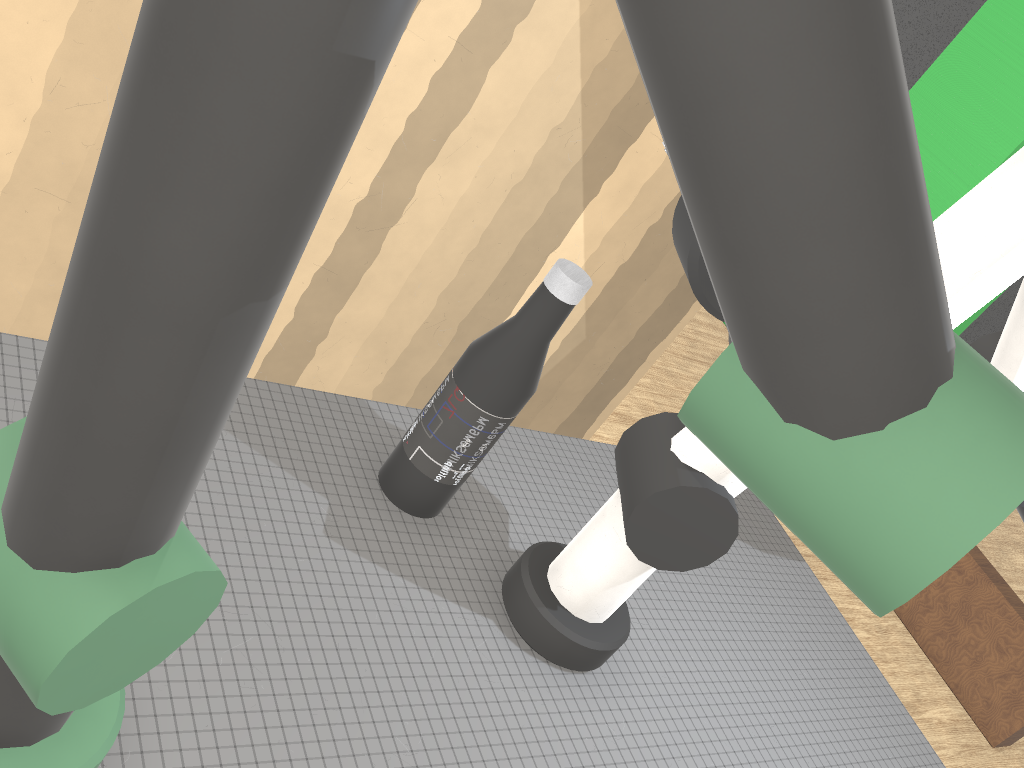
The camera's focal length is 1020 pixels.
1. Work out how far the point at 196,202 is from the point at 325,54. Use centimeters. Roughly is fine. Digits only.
6
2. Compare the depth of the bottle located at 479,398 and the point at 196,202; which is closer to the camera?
point at 196,202
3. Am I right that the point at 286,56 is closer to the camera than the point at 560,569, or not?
Yes
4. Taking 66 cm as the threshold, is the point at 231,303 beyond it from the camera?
No
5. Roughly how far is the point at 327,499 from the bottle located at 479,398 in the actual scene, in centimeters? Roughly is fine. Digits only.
14
